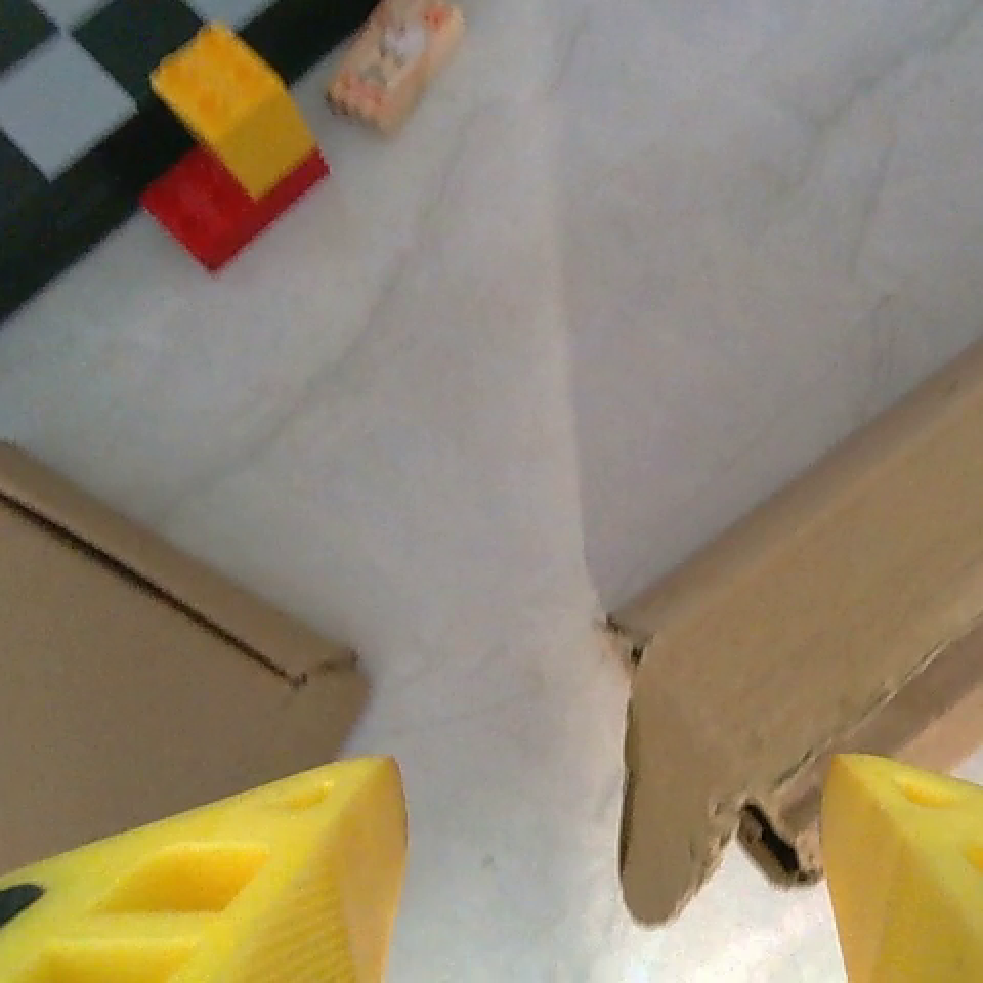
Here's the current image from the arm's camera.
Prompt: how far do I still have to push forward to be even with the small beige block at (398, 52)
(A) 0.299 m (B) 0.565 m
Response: A

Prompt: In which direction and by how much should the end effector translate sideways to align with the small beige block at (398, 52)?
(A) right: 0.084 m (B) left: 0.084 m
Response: B

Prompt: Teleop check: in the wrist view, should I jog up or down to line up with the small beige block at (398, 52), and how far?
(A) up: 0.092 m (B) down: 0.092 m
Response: A

